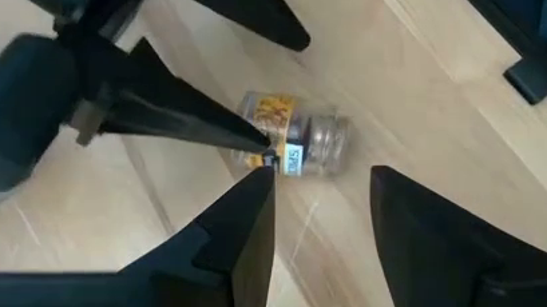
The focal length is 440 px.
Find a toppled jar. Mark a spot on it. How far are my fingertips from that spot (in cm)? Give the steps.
Where the fingertips would meet: pixel (320, 192), depth ~ 11.0 cm
Toppled jar: pixel (305, 127), depth ~ 21.8 cm
Ahead = object depth - fingertip depth = 21.8 - 11.0 = 10.8 cm
Right of the fingertips ~ 0.2 cm
Down from the fingertips ~ -1.4 cm
Distance = sqrt(ahead**2 + right**2 + down**2) = sqrt(10.8**2 + 0.2**2 + (-1.4)**2) = 10.9 cm
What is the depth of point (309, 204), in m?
0.24
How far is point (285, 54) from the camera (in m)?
0.28
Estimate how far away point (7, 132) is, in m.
0.13
